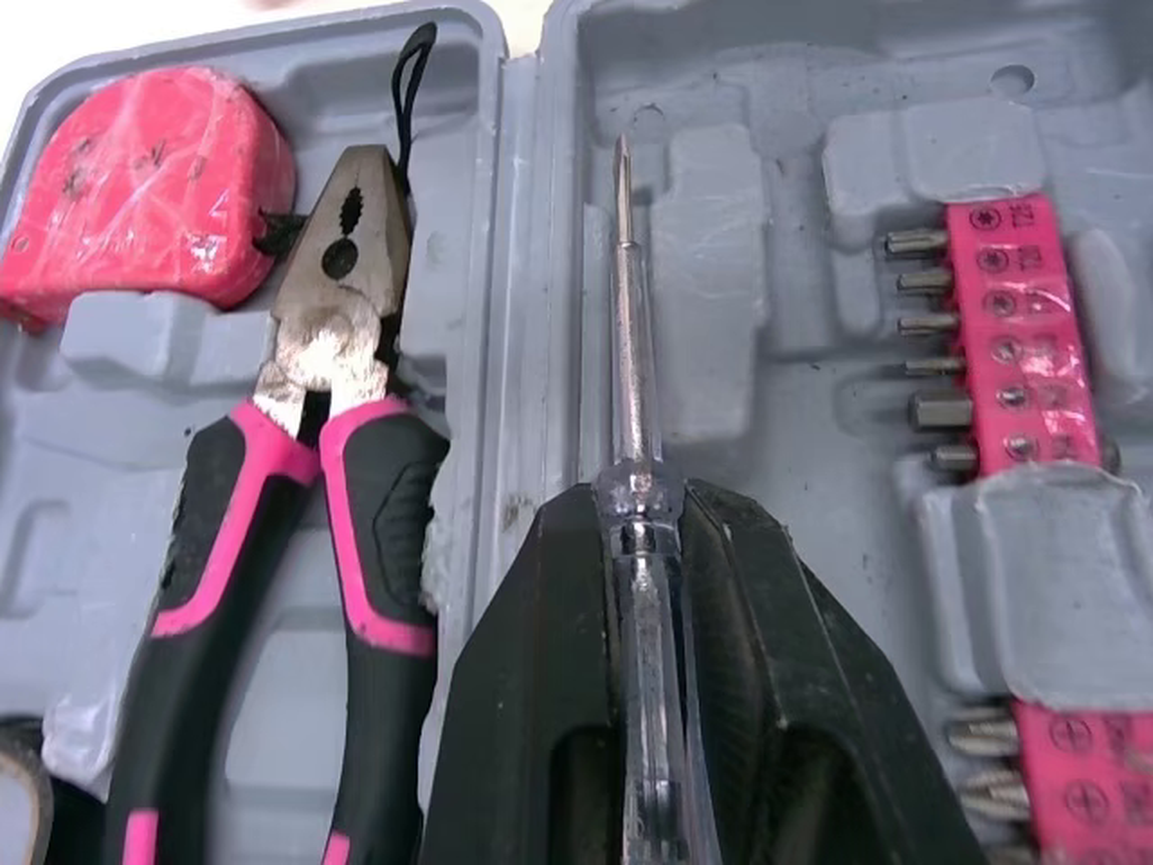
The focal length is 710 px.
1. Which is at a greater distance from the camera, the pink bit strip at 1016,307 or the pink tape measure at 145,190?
the pink tape measure
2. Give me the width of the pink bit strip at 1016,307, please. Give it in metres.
0.017 metres
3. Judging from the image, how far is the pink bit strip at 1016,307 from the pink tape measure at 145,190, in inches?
6.6 inches
